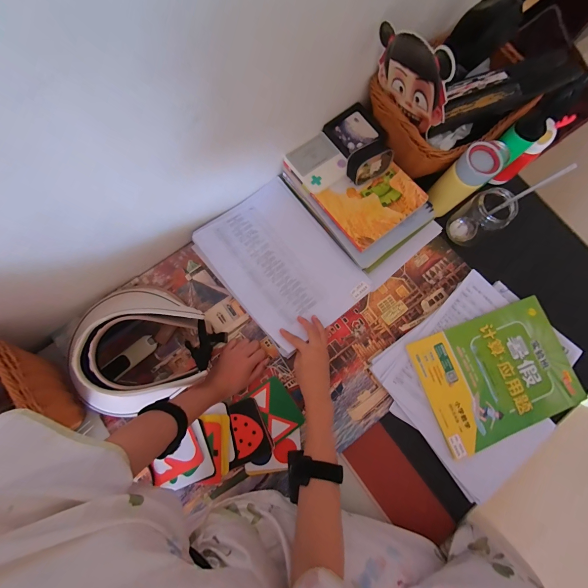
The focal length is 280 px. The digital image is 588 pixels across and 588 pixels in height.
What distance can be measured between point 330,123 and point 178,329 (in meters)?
0.490

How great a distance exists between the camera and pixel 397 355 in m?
0.527

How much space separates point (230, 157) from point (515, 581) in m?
0.744

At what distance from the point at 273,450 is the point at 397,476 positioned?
0.234 metres

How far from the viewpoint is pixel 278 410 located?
64.4cm

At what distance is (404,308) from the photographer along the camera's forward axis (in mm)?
566

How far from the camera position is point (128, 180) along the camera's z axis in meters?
0.391

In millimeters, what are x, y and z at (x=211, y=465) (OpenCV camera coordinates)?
(-140, 290, 481)

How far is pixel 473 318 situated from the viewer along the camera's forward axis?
548mm

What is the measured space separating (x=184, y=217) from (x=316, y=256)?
0.835 feet

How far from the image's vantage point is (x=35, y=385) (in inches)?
16.00

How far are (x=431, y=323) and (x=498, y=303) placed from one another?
0.146 meters

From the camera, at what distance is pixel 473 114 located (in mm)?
487

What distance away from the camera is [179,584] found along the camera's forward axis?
0.181m

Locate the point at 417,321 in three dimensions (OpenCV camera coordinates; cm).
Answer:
(24.4, 5.4, 55.9)

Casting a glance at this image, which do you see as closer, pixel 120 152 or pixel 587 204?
pixel 120 152

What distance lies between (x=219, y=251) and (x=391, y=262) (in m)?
0.341

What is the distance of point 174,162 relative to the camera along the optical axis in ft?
1.376

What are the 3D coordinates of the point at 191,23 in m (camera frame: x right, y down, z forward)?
(-0.114, -0.302, 0.317)

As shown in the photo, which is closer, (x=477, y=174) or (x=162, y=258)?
(x=477, y=174)

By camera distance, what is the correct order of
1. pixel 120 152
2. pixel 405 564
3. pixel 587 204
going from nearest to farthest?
pixel 120 152, pixel 405 564, pixel 587 204

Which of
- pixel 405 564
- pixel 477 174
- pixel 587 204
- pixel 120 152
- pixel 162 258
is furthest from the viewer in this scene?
pixel 587 204

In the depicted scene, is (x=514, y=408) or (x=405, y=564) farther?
(x=514, y=408)
